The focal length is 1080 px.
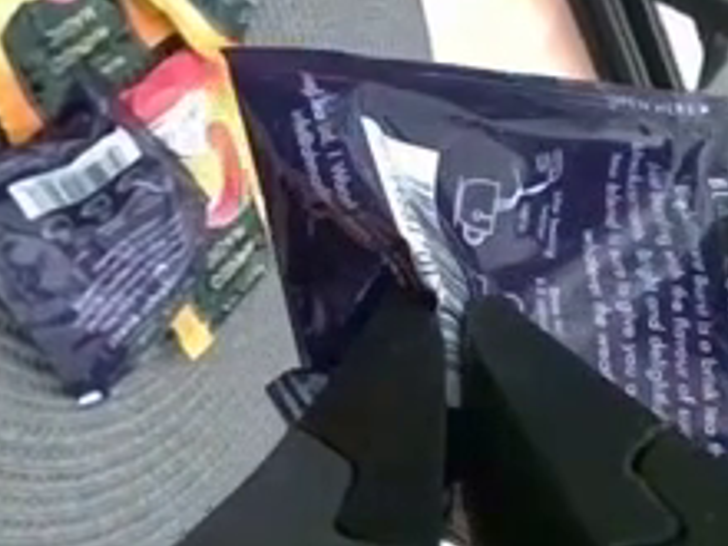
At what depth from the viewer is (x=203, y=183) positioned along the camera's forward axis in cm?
30.5

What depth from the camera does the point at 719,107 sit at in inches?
4.83

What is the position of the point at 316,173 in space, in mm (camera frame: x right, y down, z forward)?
(-5, -11, 114)

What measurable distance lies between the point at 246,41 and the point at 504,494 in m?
0.27

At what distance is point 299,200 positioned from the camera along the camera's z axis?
115 millimetres

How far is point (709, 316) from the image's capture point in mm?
117

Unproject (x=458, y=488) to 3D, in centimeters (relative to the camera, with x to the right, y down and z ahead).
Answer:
(0.8, 1.8, 9.4)

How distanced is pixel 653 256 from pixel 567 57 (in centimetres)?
46.5

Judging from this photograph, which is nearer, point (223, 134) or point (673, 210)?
point (673, 210)

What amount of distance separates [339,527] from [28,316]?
8.11 inches

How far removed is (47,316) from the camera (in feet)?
0.84

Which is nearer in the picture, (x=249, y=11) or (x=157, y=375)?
(x=157, y=375)

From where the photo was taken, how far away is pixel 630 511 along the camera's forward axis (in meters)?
0.07

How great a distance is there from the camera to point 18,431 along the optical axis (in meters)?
0.26

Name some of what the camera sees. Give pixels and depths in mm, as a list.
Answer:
- dark blue sachet (560,276): 115 mm

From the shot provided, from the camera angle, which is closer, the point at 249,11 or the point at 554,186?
the point at 554,186

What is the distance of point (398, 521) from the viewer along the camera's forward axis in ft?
0.21

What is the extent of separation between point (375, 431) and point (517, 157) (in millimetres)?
49
